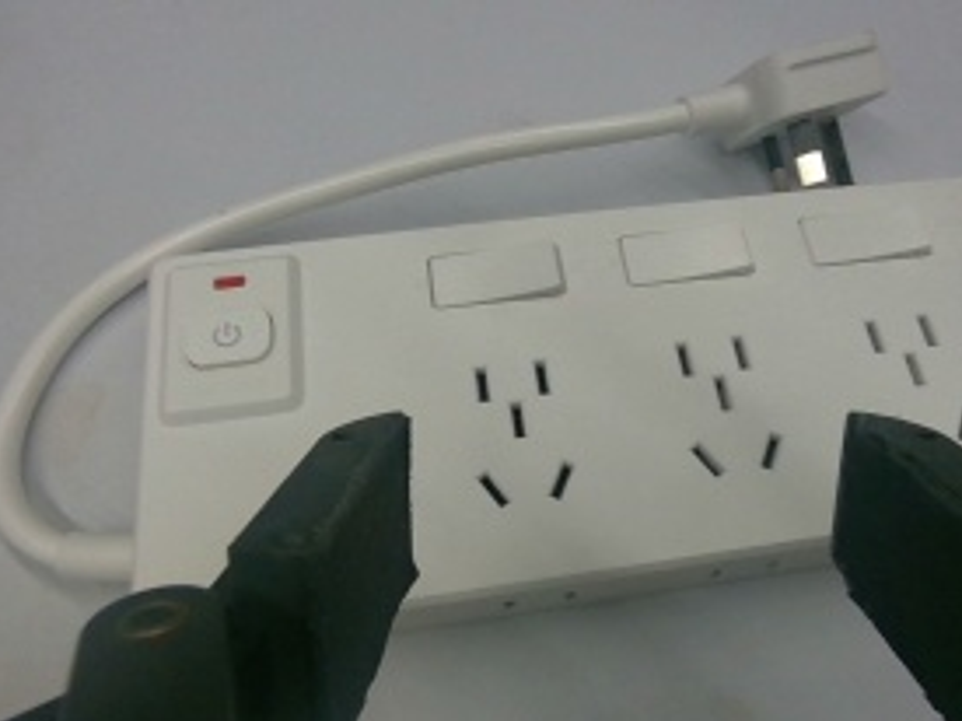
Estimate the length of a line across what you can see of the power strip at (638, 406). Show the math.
Real span: about 8.6 cm
Endpoints: (618, 212), (658, 585)
Span in pixels = sqrt((658 - 618)^2 + (585 - 212)^2) = 375 px
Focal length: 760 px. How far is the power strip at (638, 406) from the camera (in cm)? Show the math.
Distance = focal length * real span / span in pixels = 760 * 8.6 / 375 = 17.4 cm
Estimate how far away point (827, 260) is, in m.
0.176
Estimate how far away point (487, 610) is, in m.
0.158
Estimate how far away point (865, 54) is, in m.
0.192
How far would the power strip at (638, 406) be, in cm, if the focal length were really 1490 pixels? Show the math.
Distance = focal length * real span / span in pixels = 1490 * 8.6 / 375 = 34.2 cm
